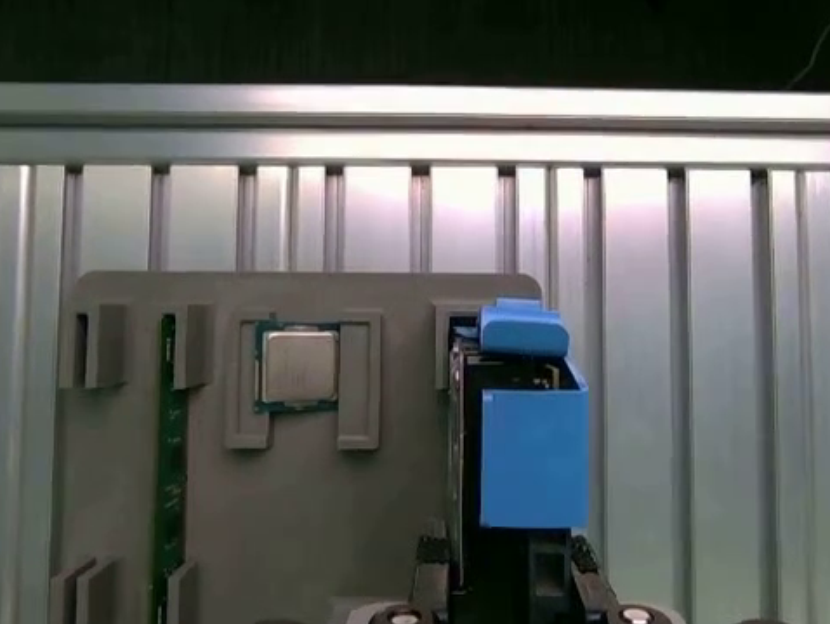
<question>Give me the direct distance from the processor near x=297, y=365 to the disk near x=530, y=445. No need to be exact.</question>
<answer>about 19 centimetres</answer>
<question>Can you tell whether the processor is broader than 5 centimetres? Return a boolean.</question>
<answer>false</answer>
<question>Which has more distance from the camera: the memory stick or the disk?</question>
<answer>the memory stick</answer>
<question>In this picture, how far from the camera is the processor? No need to be exact.</question>
<answer>about 29 centimetres</answer>
